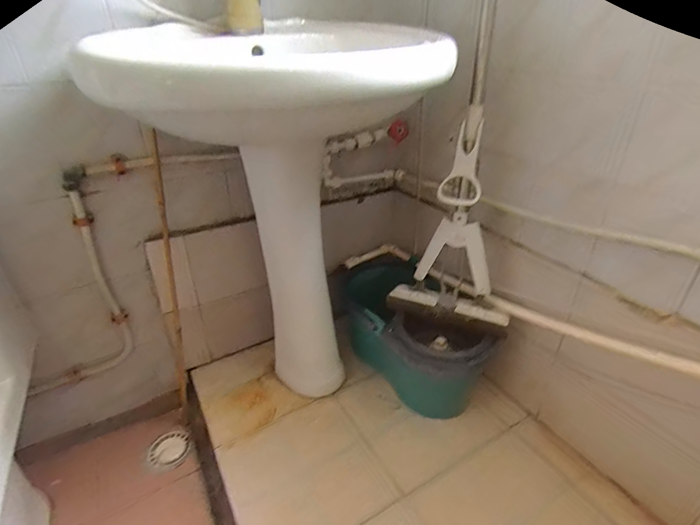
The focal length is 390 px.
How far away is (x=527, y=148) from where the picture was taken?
75.1 centimetres

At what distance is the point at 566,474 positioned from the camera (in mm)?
794

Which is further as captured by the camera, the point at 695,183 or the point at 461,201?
the point at 461,201

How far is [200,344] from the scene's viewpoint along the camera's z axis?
3.506 ft

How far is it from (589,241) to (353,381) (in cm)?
62.4

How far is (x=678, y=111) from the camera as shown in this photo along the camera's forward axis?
1.811 ft

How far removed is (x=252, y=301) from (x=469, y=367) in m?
0.583

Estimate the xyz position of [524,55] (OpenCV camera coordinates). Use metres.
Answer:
(0.310, -0.368, 0.700)

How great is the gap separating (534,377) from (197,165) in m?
0.869

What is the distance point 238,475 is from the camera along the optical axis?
0.841 metres

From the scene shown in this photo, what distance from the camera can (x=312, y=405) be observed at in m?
0.963

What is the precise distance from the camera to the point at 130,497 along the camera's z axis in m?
0.851

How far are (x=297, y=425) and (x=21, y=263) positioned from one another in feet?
2.113

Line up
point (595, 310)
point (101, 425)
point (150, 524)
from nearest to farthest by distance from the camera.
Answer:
point (595, 310)
point (150, 524)
point (101, 425)

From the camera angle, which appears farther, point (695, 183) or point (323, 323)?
point (323, 323)

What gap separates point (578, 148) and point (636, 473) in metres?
0.616

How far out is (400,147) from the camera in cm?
104.8

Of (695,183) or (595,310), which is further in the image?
(595,310)

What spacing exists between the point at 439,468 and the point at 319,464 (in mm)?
253

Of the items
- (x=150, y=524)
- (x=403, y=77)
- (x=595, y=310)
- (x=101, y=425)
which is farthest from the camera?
(x=101, y=425)

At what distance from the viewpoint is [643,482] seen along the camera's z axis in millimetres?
732

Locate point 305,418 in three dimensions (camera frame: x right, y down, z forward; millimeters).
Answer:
(-106, 369, 936)

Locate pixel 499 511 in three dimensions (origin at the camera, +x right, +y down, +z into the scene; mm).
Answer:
(284, 472, 746)
